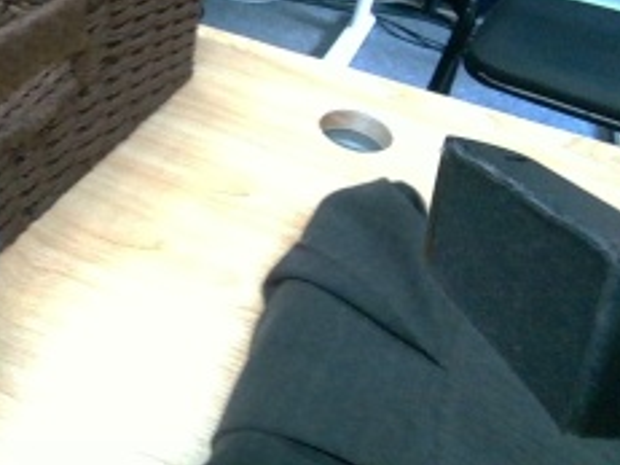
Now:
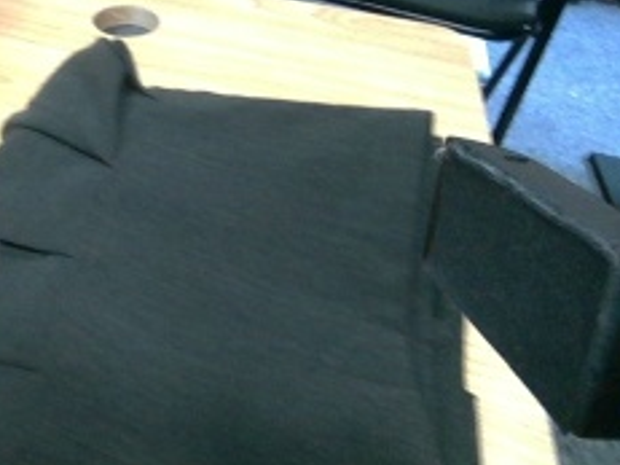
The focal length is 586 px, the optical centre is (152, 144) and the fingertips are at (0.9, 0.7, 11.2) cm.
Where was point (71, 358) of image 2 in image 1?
out of view
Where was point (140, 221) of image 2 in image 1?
[491, 451]
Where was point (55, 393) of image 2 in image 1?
out of view
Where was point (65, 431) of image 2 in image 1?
out of view
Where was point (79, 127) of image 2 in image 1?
[384, 298]
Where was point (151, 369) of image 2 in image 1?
out of view
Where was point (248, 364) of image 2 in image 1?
out of view
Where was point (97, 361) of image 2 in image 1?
out of view
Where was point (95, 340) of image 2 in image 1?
out of view
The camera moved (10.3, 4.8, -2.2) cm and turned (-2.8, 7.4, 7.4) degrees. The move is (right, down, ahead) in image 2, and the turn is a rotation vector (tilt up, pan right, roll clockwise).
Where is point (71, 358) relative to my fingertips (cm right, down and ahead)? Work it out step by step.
In image 1: out of view, so can't triangulate
Estimated depth ≈ 18.1 cm
Right of the camera = (x - centre x) * depth / focal length = (71 - 152) * 18.1 / 586 = -2.5 cm
Down from the camera = (y - centre y) * depth / focal length = (358 - 144) * 18.1 / 586 = 6.6 cm
Offset = (right, down, depth) - fingertips = (-2.5, 6.6, 18.1) - (0.9, 0.7, 11.2) = (-3.4, 5.9, 6.9) cm
Between the fingers? no
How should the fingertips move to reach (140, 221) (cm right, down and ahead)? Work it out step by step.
In image 1: (491, 451)
Lens distortion: small
With the camera's turn undone = (491, 451) rotated by (2.8, -7.4, -7.4) degrees = (422, 360)
Shift in x = 422 - 140 = 282 px
Pixels from centre = 422 - 152 = 270 px
Depth = (focal length * move right - pixels from centre * move ahead) / shift = (586 * 10.3 - 270 * (-2.2)) / 282 = (6035.8 - (-594)) / 282 = 6629.8 / 282 = 23.5 cm
Right of the camera = (x - centre x) * depth / focal length = (140 - 152) * 23.5 / 586 = -0.5 cm
Down from the camera = (y - centre y) * depth / focal length = (221 - 144) * 23.5 / 586 = 3.1 cm
Offset = (right, down, depth) - fingertips = (-0.5, 3.1, 23.5) - (0.9, 0.7, 11.2) = (-1.4, 2.4, 12.3) cm
Between the fingers? no
